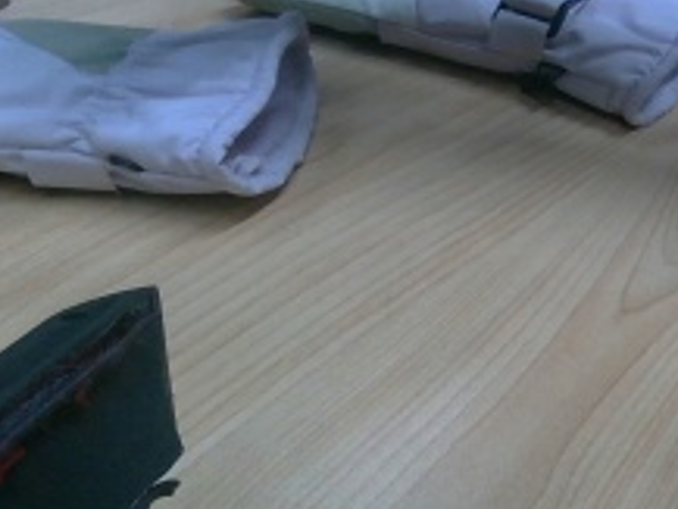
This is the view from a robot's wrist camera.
Next, the distance between the point at <623, 382> and the point at <348, 204>. Measure in cm. Roughly is fine. Answer: 11 cm
Estimate how far from the lens the point at <376, 441> is. Measure in cm. Roughly is fine. Answer: Looks like 15 cm.
Can you see whether the point at <523, 107> or the point at <485, 288> is farther from the camera? Answer: The point at <523, 107> is further away.
Next, the distance between the point at <376, 441> and the point at <479, 92>. Measure in cm. Roughly is fine. Answer: Somewhere around 20 cm.
Where along the depth axis is the point at <348, 204>, counting from the camera (cm)? Roughly is fine. Answer: It's roughly 24 cm from the lens.
How far would I have to move to get from the point at <485, 288> to the point at <595, 176> in a straight line (cm)? Roughly is fine. Answer: roughly 8 cm
Farther one, the point at <623, 382> or the point at <595, 176>? Answer: The point at <595, 176>, by depth.
